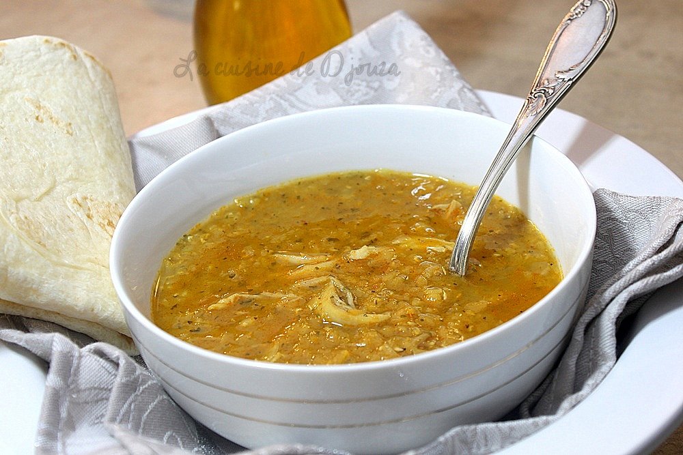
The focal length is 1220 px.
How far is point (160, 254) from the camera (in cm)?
39.9
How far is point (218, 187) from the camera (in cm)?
42.2
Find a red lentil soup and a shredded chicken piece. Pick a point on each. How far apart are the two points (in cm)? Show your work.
Red lentil soup: pixel (350, 272), depth ≈ 37.3 cm
Shredded chicken piece: pixel (248, 299), depth ≈ 36.5 cm
Offset across the image ≈ 3.1 cm
Depth offset = 37.3 - 36.5 = 0.8 cm
Total distance = √(offset across the image² + depth offset²) = √(3.1² + 0.8²) = 3.2 cm
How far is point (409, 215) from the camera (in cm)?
41.1
